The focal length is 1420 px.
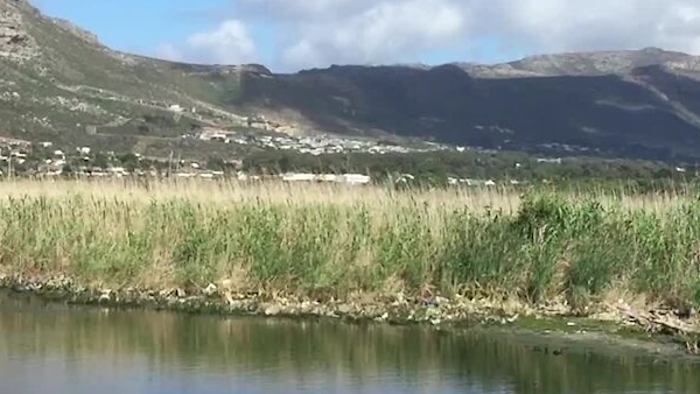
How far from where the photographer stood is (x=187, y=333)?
59.9ft

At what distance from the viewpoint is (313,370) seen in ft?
49.8

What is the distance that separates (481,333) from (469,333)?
0.51 feet

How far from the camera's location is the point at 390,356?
16496mm

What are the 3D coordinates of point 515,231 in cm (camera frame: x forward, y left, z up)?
(2163, -252, -53)

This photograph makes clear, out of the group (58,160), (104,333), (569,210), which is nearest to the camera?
(104,333)

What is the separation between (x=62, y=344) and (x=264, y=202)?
744 cm

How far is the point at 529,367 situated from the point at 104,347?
16.5 feet

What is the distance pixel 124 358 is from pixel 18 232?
1017cm

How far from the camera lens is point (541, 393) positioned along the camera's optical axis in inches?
550

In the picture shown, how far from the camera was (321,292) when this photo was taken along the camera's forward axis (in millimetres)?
21455

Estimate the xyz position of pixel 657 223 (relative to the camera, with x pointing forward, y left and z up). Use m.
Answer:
(21.47, -4.66, -0.40)

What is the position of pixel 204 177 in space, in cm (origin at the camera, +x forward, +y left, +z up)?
(2915, 298, 39)

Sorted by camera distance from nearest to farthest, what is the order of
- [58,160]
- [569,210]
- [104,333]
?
[104,333] → [569,210] → [58,160]

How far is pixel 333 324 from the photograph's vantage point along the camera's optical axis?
19.6m

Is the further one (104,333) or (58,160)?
(58,160)

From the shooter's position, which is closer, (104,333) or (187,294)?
(104,333)

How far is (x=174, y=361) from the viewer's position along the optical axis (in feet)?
51.6

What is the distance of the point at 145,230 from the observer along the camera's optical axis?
24.0 m

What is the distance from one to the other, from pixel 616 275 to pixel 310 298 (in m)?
4.58

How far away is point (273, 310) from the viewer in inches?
811

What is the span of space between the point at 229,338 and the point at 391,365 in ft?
9.40

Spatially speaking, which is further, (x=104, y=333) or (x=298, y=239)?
(x=298, y=239)
